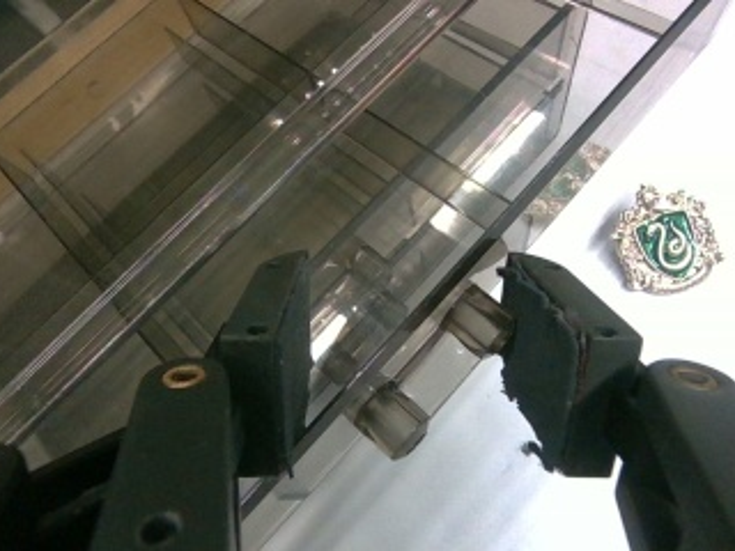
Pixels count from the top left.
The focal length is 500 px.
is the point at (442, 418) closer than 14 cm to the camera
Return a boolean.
false

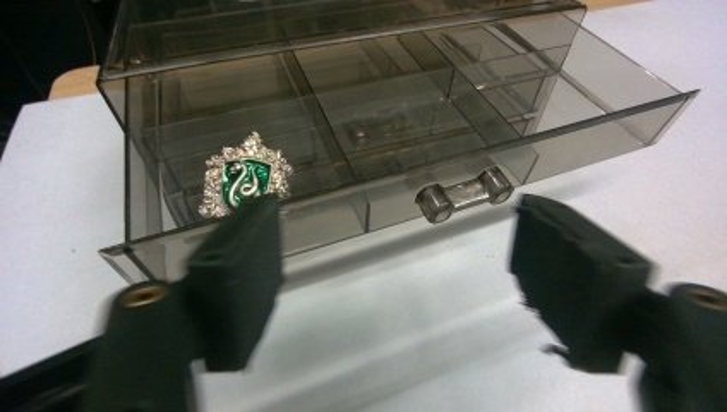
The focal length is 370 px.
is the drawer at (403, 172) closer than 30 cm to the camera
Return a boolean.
true

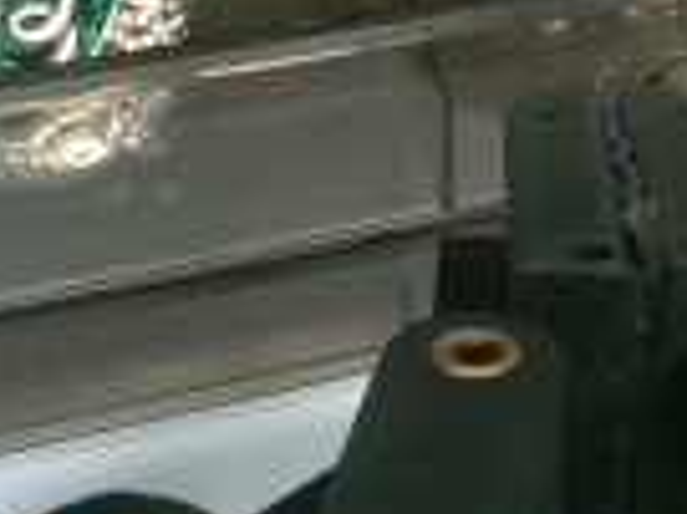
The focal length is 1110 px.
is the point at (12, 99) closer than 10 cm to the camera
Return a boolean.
true

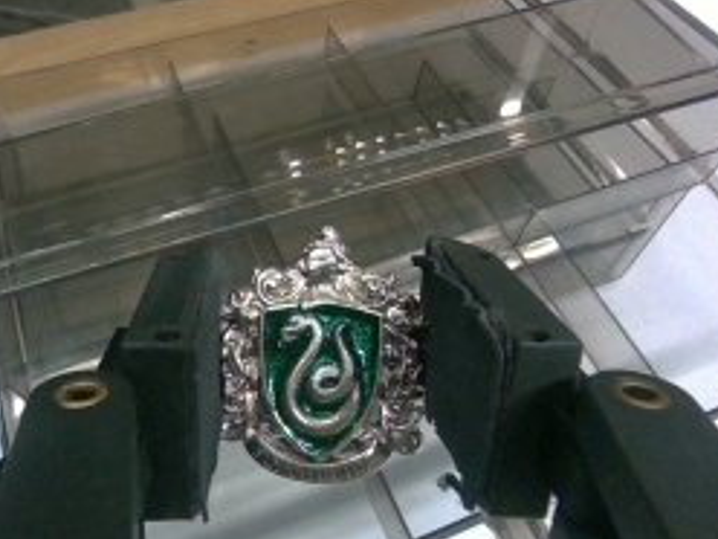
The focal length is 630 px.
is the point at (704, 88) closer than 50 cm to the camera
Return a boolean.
true

